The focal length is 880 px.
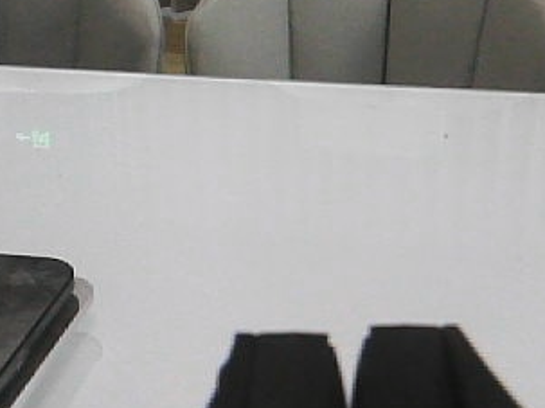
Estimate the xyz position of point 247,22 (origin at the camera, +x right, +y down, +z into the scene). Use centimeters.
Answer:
(-3.2, -23.3, 112.6)

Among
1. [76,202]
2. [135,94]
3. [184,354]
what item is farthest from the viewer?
[135,94]

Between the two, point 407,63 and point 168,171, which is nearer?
point 168,171

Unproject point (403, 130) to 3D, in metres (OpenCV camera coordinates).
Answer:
(0.115, -0.065, 0.770)

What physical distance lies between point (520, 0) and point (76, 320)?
2.444 feet

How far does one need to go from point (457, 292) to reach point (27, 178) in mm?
336

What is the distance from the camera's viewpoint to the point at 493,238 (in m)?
0.584

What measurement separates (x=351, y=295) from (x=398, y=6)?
719 mm

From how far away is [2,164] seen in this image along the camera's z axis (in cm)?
70.0

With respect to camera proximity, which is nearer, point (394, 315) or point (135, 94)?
point (394, 315)

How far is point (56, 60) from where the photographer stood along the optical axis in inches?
47.63

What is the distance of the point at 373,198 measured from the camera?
640 millimetres

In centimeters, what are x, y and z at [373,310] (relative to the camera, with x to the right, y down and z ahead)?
(5.7, 6.0, 50.5)

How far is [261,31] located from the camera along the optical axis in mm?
1138

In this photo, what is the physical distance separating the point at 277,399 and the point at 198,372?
0.349m

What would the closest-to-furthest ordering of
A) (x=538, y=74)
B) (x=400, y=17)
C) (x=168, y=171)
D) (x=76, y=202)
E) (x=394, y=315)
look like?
(x=394, y=315) < (x=76, y=202) < (x=168, y=171) < (x=538, y=74) < (x=400, y=17)

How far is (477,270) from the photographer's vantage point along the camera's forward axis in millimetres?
547

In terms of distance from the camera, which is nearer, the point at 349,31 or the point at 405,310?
the point at 405,310

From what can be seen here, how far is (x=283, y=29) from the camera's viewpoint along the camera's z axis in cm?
115.5

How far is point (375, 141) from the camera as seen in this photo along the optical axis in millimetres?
747

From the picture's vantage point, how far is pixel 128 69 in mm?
1120

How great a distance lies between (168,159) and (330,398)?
607 mm

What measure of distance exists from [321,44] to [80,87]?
1.294 feet
